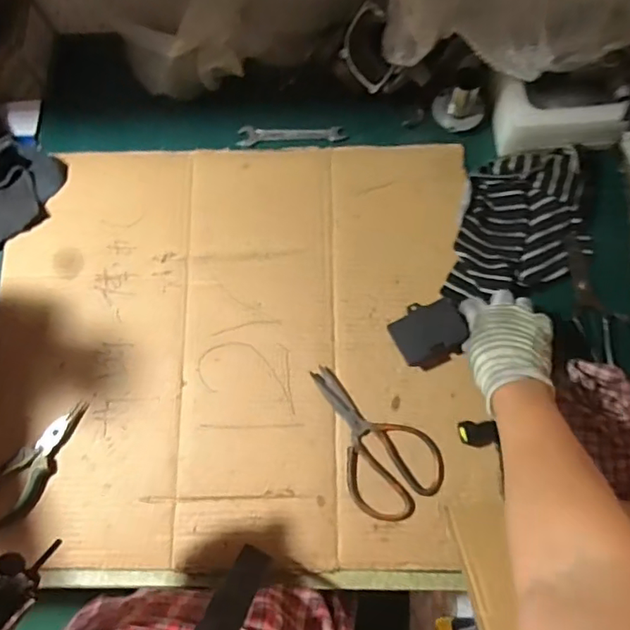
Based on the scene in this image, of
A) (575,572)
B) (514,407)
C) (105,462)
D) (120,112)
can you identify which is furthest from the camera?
(120,112)

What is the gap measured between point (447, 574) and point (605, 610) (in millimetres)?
350

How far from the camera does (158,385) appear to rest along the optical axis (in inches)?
25.76

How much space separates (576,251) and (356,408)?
336mm

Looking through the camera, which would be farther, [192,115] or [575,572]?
[192,115]

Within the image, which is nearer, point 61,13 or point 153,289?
point 153,289

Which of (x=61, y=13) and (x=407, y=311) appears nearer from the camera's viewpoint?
(x=407, y=311)

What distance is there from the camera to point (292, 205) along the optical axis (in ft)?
2.307

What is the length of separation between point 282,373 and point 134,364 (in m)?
0.185

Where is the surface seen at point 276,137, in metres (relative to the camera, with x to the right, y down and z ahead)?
(-0.053, -0.243, 0.736)

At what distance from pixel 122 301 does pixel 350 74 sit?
16.45 inches

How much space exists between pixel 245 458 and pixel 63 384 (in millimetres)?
247

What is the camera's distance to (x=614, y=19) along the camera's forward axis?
58.5 cm

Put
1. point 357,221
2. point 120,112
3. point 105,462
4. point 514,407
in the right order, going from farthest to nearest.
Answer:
point 120,112 > point 357,221 > point 105,462 > point 514,407

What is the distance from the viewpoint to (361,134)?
0.744 meters

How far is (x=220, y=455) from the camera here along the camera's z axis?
24.57 inches

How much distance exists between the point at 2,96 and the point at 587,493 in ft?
2.725

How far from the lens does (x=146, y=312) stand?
0.675 meters

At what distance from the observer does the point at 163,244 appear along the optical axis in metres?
0.699

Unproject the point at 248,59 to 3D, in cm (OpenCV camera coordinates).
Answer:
(-9.1, -35.0, 73.5)

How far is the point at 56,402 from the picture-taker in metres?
0.657

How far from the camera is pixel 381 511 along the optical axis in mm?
598

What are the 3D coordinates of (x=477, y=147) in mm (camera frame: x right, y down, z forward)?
(221, -227, 728)
